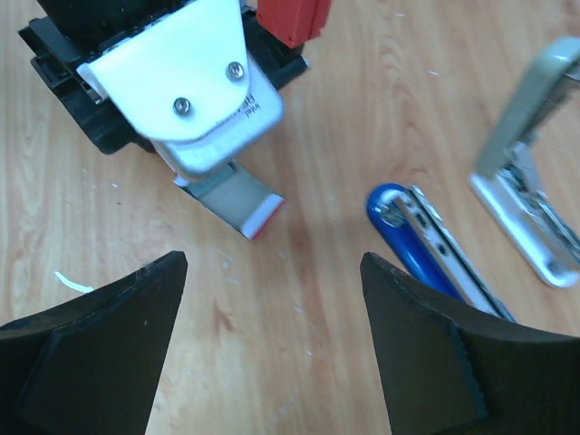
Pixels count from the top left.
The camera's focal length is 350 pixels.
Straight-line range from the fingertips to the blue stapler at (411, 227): 0.137 metres.
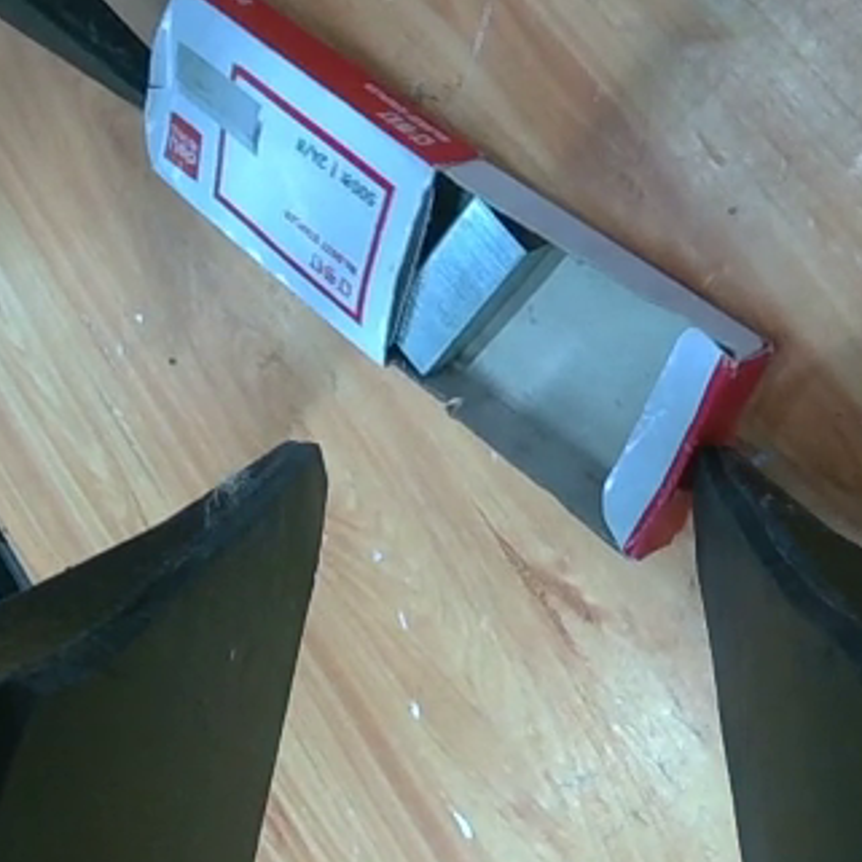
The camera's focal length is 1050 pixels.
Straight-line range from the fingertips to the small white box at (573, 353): 0.021 metres.
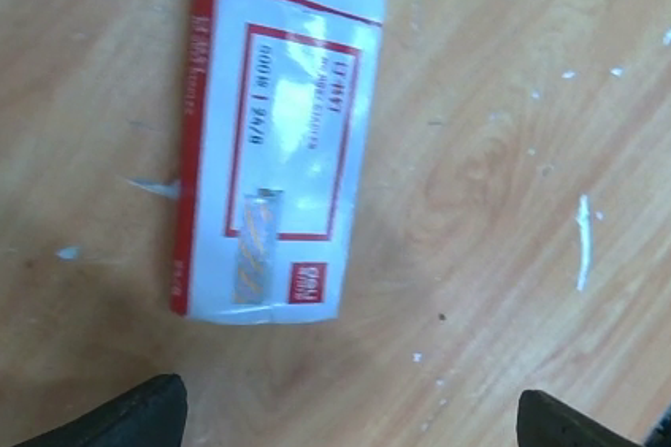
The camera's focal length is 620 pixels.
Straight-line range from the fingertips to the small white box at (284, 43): 0.079 metres.
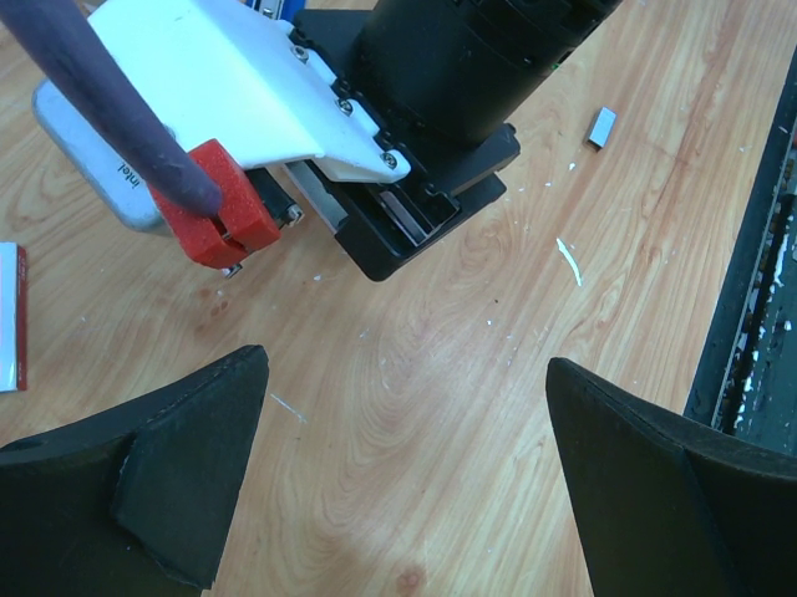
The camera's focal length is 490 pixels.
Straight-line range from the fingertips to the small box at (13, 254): 0.197 metres.
